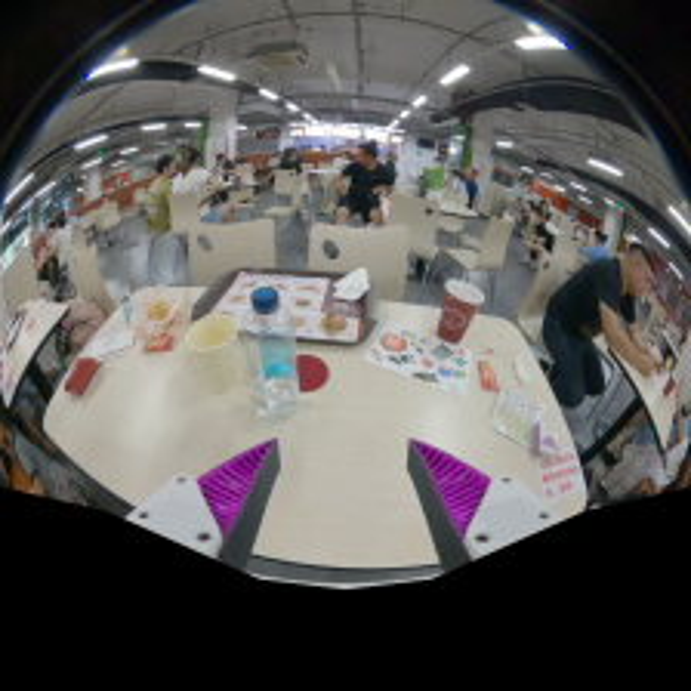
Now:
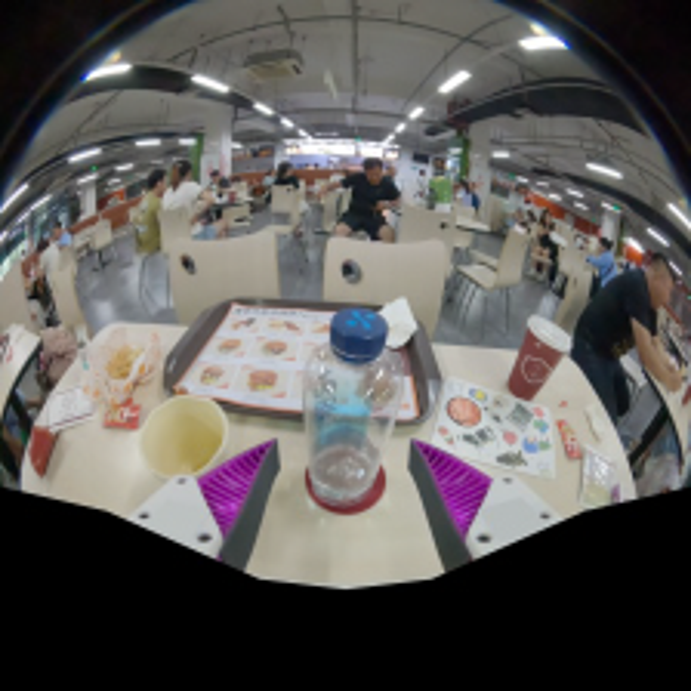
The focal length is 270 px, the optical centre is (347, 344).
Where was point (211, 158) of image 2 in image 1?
[216, 140]
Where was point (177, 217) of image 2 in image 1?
[186, 200]
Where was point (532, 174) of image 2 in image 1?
[536, 165]
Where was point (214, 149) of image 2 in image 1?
[219, 131]
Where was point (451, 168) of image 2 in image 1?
[455, 154]
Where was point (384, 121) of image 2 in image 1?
[389, 107]
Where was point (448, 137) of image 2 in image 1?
[453, 124]
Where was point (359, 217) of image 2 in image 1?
[356, 201]
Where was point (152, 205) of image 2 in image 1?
[161, 189]
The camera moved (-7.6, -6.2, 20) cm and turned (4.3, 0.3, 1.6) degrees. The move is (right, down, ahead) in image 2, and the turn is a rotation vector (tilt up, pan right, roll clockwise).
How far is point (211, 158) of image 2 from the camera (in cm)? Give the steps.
In image 1: (216, 140)
Lens distortion: too large to triangulate
Depth by eye ≈ 443.3 cm
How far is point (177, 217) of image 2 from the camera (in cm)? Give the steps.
In image 1: (186, 200)
Lens distortion: too large to triangulate
Depth by eye ≈ 154.7 cm
